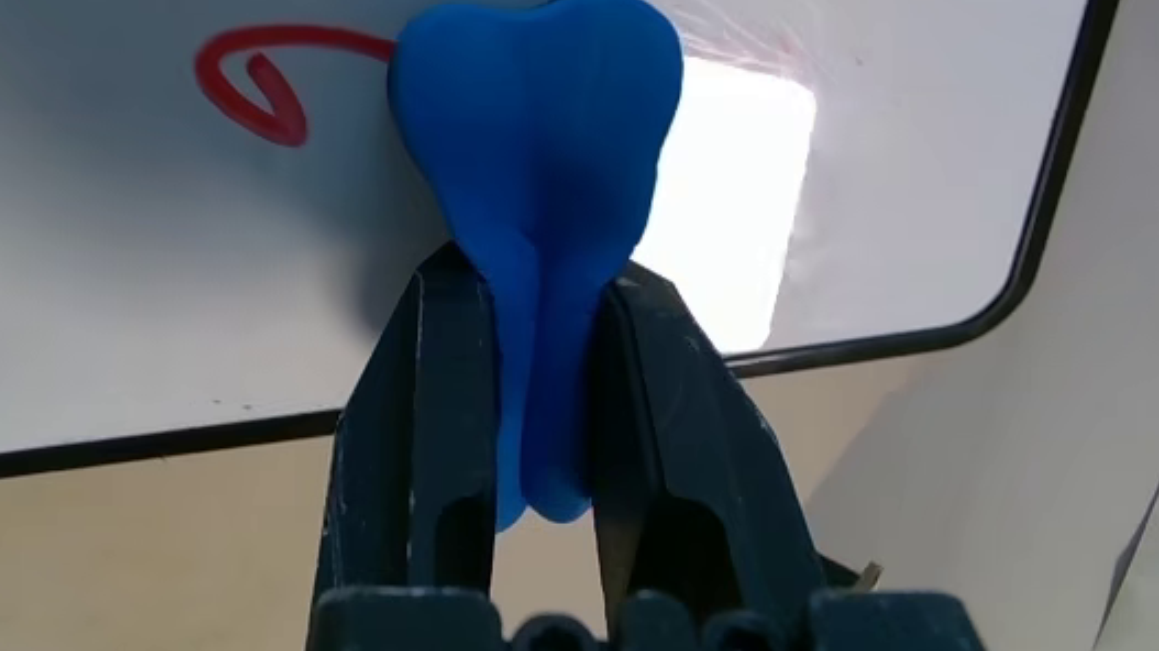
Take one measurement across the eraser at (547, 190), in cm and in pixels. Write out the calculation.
Actual size ≈ 6.6 cm
Opposite edges: (529, 9), (581, 512)
Size in pixels = √((581 - 529)² + (512 - 9)²) = 506 px
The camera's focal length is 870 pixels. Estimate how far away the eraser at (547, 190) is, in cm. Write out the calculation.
Depth = focal length × actual size / size in pixels = 870 × 6.6 / 506 = 11.3 cm
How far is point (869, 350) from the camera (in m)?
0.159
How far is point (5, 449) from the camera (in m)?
0.144
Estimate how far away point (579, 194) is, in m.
0.106
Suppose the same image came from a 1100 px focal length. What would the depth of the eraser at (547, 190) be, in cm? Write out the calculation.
Depth = focal length × actual size / size in pixels = 1100 × 6.6 / 506 = 14.3 cm
